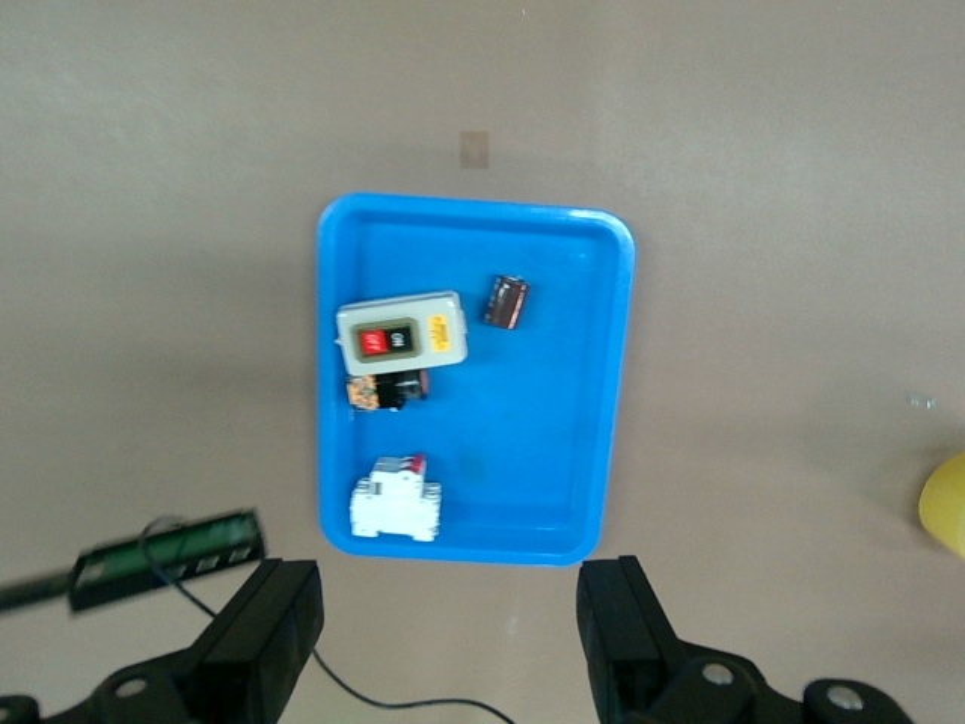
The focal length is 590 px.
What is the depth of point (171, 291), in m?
0.521
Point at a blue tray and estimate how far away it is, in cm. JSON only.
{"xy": [510, 429], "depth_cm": 55.6}
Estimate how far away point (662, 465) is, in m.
0.567
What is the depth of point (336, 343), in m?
0.502
